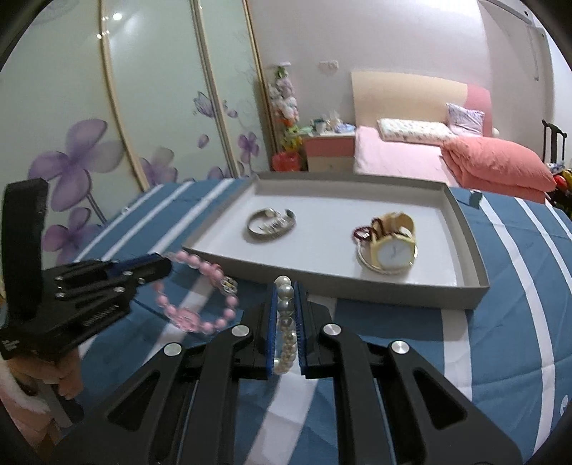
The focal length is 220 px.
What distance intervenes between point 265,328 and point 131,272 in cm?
13.0

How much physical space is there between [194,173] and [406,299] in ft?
4.472

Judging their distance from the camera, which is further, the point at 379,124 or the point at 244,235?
the point at 379,124

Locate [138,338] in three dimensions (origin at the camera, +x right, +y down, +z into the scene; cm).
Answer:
(-16.2, 11.7, 18.2)

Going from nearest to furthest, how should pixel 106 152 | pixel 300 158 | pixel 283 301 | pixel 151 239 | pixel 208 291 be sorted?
1. pixel 283 301
2. pixel 208 291
3. pixel 151 239
4. pixel 106 152
5. pixel 300 158

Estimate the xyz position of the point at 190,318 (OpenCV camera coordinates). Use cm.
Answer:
(-9.0, 8.1, 18.3)

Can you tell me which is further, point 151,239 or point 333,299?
point 151,239

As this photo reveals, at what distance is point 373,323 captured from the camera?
16.8cm

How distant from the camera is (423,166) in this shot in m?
1.079

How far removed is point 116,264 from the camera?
0.502 ft

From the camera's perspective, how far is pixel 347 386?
0.049 metres

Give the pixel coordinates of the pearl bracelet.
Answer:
(286, 315)

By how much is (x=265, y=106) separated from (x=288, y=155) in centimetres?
59.3

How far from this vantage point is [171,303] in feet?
0.721

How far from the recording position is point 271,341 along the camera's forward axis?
0.076 m

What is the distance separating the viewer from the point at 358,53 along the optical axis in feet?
4.795

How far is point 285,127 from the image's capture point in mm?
1996

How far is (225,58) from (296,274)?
186.4 centimetres
